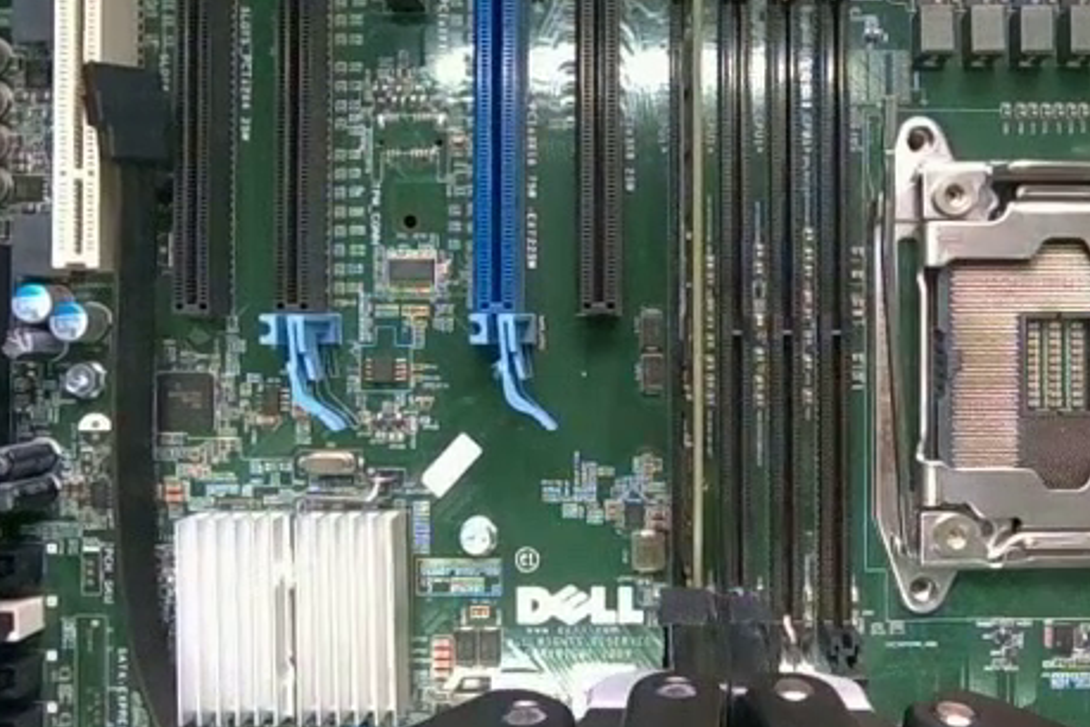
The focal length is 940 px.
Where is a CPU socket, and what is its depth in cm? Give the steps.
Location: (1055, 374)
Edges: (1051, 161), (1061, 565)
Apparent size = √((1061 − 1051)² + (565 − 161)²) = 404 px
True size ≈ 8.3 cm
Distance = focal length × true size ÷ apparent size = 940 × 8.3 ÷ 404 = 19.3 cm
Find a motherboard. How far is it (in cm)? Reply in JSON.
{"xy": [666, 196], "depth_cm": 19.6}
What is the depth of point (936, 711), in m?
0.100
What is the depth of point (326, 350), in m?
0.196
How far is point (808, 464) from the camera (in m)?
0.194
